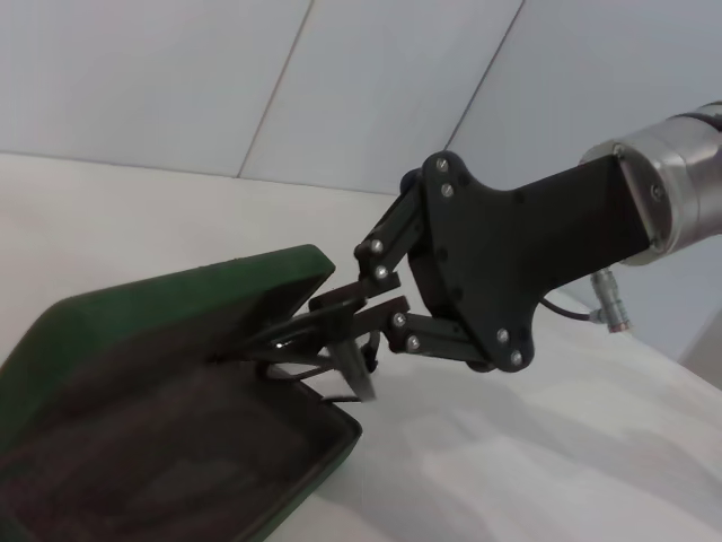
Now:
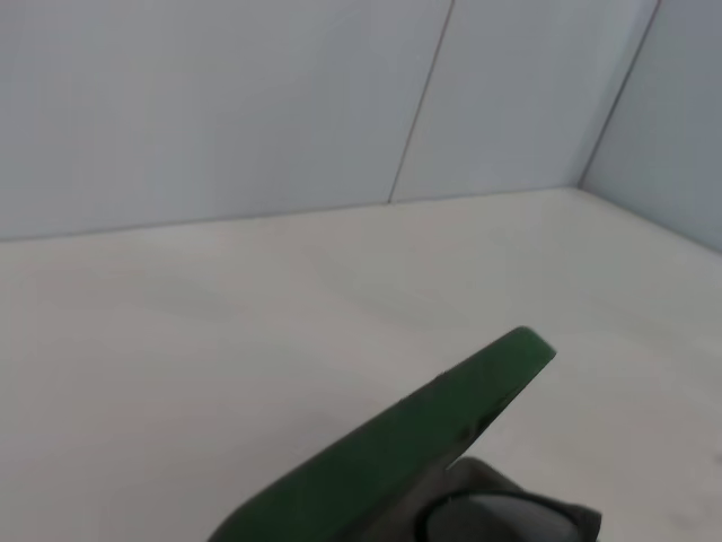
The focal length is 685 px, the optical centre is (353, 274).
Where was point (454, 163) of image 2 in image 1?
[302, 152]
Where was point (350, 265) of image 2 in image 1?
[190, 219]
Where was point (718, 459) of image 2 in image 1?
[478, 401]
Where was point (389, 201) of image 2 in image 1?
[238, 176]
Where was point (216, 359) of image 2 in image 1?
[46, 268]
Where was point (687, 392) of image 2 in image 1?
hidden
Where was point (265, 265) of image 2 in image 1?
[107, 205]
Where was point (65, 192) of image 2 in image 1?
out of view
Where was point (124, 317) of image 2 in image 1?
out of view
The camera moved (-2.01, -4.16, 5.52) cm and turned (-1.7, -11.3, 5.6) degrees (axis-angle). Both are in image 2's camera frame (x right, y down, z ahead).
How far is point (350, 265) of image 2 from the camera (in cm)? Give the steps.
In image 1: (190, 219)
Lens distortion: small
With the camera's turn undone = (190, 219) rotated by (1.7, 11.3, -5.6) degrees = (322, 210)
Shift in y = 210 - 265 = -55 px
Pixels from centre = 210 - 274 = -64 px
Depth = (focal length * move down - pixels from centre * move ahead) / shift = (685 * (-4.16) - (-64) * 5.52) / (-55) = (-2849.6 - (-353.28)) / (-55) = -2496.32 / (-55) = 45.4 cm
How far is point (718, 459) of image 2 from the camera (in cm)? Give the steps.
In image 1: (478, 401)
Lens distortion: small
With the camera's turn undone = (478, 401) rotated by (1.7, 11.3, -5.6) degrees = (635, 367)
Shift in y = 367 - 459 = -92 px
Pixels from centre = 367 - 274 = 93 px
Depth = (focal length * move down - pixels from centre * move ahead) / shift = (685 * (-4.16) - 93 * 5.52) / (-92) = (-2849.6 - 513.36) / (-92) = -3362.96 / (-92) = 36.6 cm
